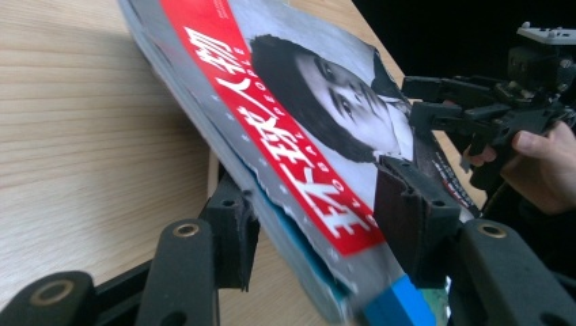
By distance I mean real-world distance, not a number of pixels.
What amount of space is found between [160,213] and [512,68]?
1.109ft

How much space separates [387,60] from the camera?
1.804 feet

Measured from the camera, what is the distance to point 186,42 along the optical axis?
0.469 feet

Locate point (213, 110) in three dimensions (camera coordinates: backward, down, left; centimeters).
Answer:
(-12.0, -2.1, 3.0)

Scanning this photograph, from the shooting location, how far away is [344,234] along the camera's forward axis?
0.12 m

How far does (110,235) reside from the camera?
13.6 centimetres

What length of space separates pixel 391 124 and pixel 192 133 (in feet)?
0.53

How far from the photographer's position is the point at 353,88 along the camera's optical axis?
24.0cm

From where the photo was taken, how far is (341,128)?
0.20 meters

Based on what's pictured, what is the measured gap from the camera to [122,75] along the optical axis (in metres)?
0.18

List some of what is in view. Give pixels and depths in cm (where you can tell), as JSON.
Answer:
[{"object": "desk", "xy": [82, 156], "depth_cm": 14.5}, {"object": "magazine", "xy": [299, 136], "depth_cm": 15.6}, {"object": "cover", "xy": [364, 193]}]

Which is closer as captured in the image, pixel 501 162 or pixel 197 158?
pixel 197 158

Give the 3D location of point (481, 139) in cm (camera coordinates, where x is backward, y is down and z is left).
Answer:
(-27.4, -2.2, -18.1)

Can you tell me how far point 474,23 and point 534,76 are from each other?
3.119 feet

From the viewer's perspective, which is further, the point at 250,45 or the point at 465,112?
the point at 465,112

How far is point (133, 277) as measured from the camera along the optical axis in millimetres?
62

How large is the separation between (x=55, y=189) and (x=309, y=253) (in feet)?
0.39

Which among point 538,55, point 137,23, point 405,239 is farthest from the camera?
point 538,55
